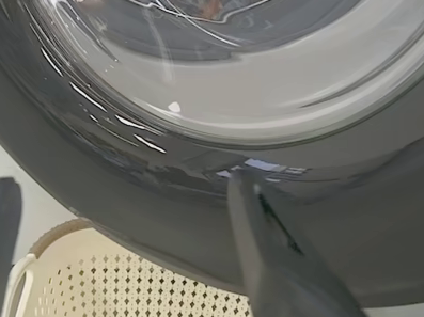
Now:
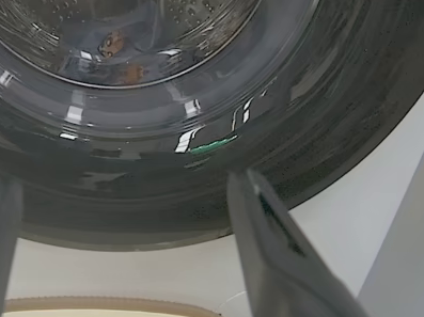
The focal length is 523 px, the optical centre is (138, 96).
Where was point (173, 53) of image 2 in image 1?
out of view
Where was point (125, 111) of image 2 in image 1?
[207, 41]
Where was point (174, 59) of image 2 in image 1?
out of view
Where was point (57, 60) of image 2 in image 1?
out of view
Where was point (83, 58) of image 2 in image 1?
out of view
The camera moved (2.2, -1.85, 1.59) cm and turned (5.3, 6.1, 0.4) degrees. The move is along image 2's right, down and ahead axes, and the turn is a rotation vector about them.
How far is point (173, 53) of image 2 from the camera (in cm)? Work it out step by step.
Same point in image 1: out of view, so can't triangulate
Depth by eye: about 43.7 cm
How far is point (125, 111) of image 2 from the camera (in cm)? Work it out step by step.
Same point in image 1: (207, 41)
Lens distortion: small
Corrected for the turn = (207, 41) rotated by (-5.3, -6.1, -0.4) degrees = (150, 90)
Parallax in x = 150 - 125 = 25 px
Pixels from centre = 150 - 138 = 12 px
Depth = (focal length * move right - pixels from centre * move ahead) / parallax = (523 * 2.2 - 12 * 1.59) / 25 = (1150.6 - 19.08) / 25 = 1131.52 / 25 = 45.3 cm
